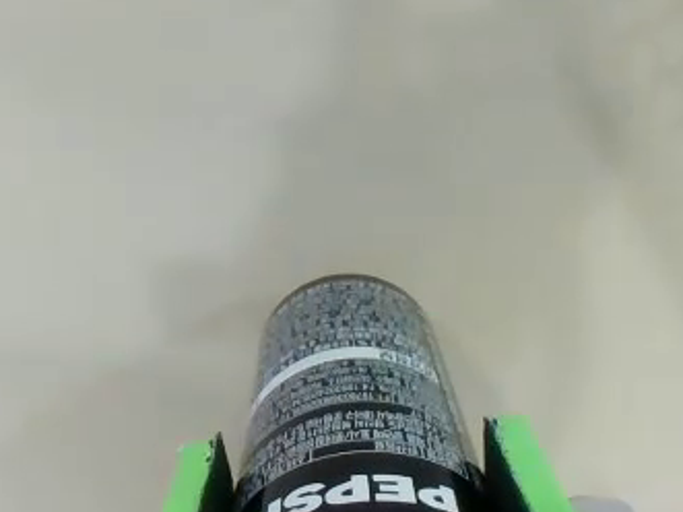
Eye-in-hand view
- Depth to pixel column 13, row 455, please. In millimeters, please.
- 267 mm
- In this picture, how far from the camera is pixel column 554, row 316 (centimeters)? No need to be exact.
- 26 cm
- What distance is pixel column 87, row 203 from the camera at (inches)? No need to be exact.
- 10 in
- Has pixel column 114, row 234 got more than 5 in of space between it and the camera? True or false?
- True
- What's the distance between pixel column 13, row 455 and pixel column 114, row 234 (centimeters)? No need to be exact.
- 10 cm
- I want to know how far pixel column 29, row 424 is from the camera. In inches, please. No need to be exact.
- 10 in
